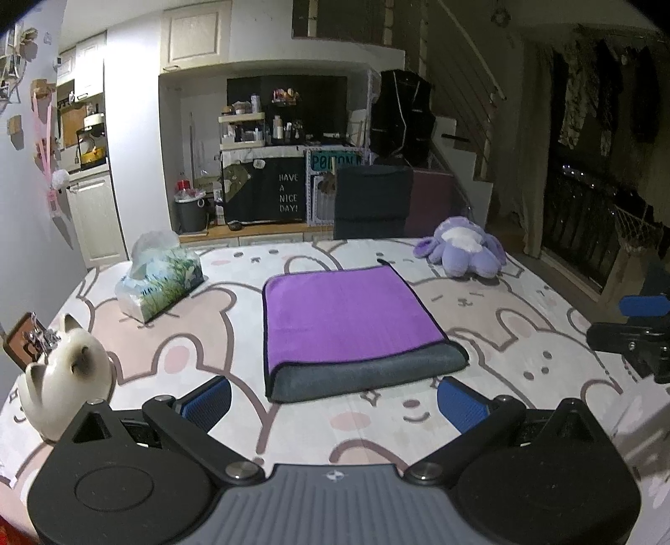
Question: please estimate depth for the spot at pixel (193, 109)
A rough figure will do. Tell me briefly.
Answer: Close to 2.0 m.

Question: please estimate depth for the spot at pixel (129, 346)
A rough figure will do. Tell me briefly.
Answer: Close to 0.5 m.

Question: please estimate depth for the spot at pixel (214, 76)
A rough figure will do. Tell me briefly.
Answer: Close to 1.8 m.

Question: please estimate depth for the spot at pixel (381, 81)
A rough figure will do. Tell me briefly.
Answer: Close to 1.7 m.

